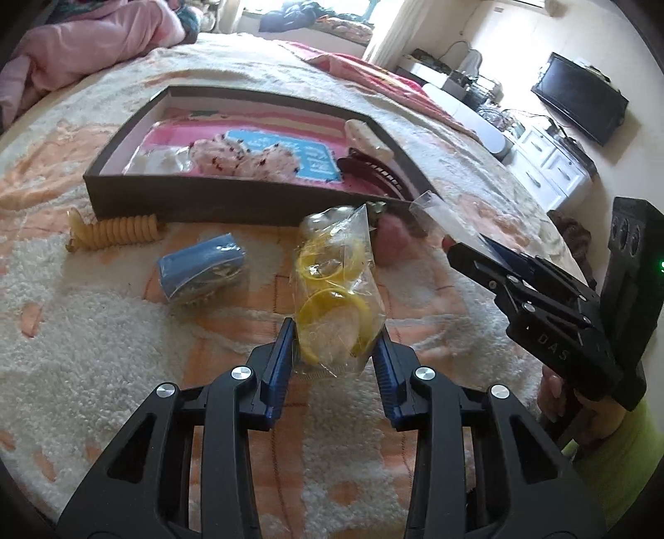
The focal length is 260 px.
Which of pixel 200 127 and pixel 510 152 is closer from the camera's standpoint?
pixel 200 127

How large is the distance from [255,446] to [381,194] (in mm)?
247

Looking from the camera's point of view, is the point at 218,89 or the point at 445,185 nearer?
the point at 218,89

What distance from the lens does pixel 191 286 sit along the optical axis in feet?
0.33

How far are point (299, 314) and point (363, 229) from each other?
56 mm

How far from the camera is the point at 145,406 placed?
5.3 centimetres

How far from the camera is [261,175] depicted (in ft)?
0.48

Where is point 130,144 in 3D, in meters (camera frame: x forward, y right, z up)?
(0.160, -0.183, 0.110)

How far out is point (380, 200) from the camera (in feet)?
0.60

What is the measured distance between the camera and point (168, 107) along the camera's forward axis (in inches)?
9.31

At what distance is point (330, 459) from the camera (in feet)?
0.32

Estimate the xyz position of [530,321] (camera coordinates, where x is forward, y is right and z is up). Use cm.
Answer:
(9.1, 9.4, -2.7)

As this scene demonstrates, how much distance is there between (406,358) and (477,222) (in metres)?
0.32

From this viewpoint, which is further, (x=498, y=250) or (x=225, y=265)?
(x=498, y=250)

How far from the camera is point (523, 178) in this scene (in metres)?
1.25

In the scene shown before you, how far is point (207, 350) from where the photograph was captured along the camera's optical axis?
0.11 meters

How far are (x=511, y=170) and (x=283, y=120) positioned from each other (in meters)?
1.70

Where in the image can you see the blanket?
(103, 373)
